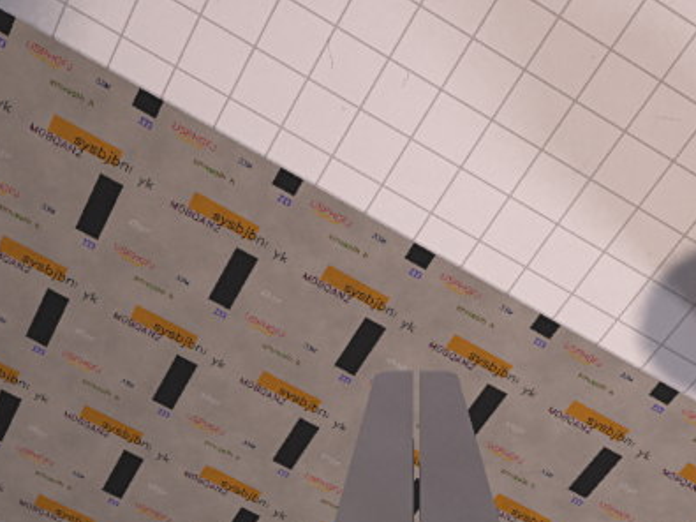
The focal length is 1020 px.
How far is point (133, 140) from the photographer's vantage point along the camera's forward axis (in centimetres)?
132.9

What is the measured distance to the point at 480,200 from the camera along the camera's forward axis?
1.286 feet

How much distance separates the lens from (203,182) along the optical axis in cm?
134.2

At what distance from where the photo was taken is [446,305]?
1.375m

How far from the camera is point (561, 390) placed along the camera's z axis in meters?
1.410

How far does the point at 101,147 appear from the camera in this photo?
133.9 cm
